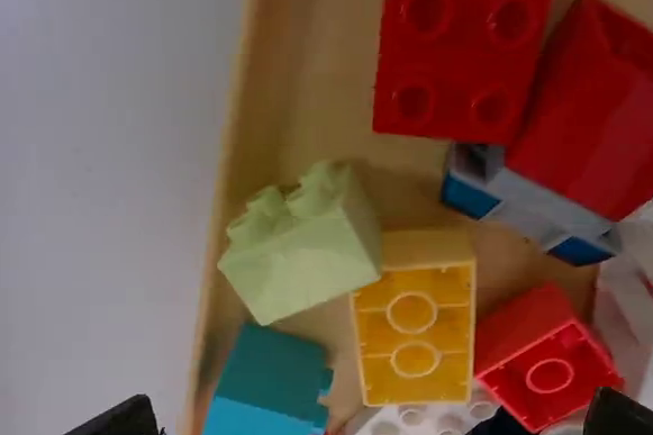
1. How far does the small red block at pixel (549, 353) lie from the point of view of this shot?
Estimated at 12 cm.
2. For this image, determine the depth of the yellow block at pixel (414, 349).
About 12 cm from the camera.
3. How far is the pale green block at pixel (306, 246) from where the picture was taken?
About 10 cm.
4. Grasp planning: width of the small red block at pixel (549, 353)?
Just about 3 cm.
